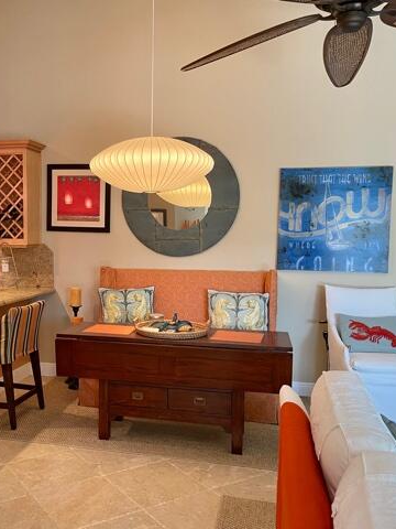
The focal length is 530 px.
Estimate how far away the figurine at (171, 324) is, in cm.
380.8
